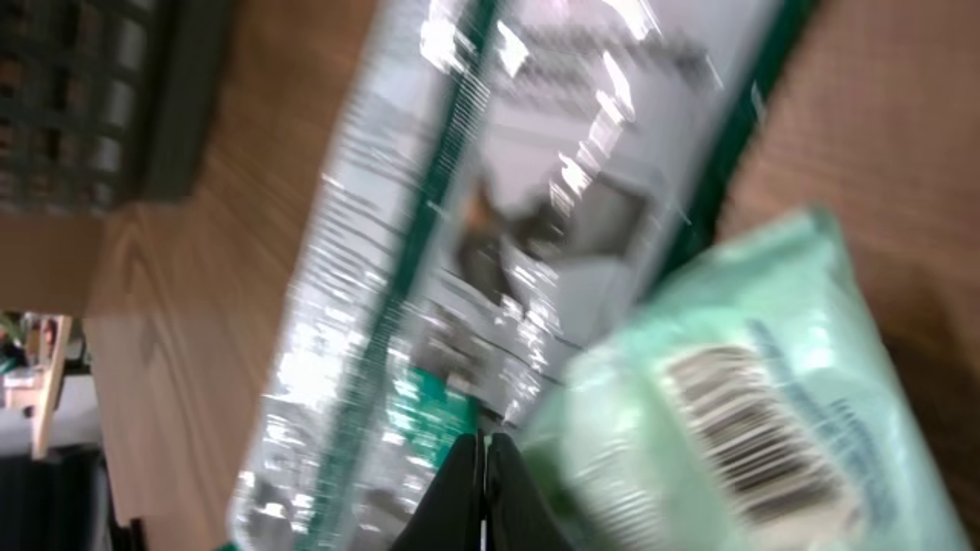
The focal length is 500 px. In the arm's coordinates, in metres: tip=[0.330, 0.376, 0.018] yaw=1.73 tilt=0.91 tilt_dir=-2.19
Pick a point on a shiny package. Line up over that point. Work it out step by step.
Shiny package: pixel (532, 123)
Spot straight below the gripper: (569, 437)
Gap right in the picture: about -0.002 m
Gap up in the picture: about 0.075 m
Picture right, in the arm's axes = (cos(yaw), sin(yaw)) = (cos(1.73), sin(1.73)) = (-0.159, 0.987)
Picture up, in the arm's axes = (-sin(yaw), cos(yaw)) = (-0.987, -0.159)
Move = gap right * picture right + gap up * picture up = -0.002 * (-0.159, 0.987) + 0.075 * (-0.987, -0.159) = (-0.074, -0.014) m
New position = tip + move = (0.330, 0.376) + (-0.074, -0.014) = (0.256, 0.362) m
Length of the move = sqrt((-0.074)^2 + (-0.014)^2) = 0.075 m
Already lined up (within 0.02 m)? 0.075 >= 0.02, so no
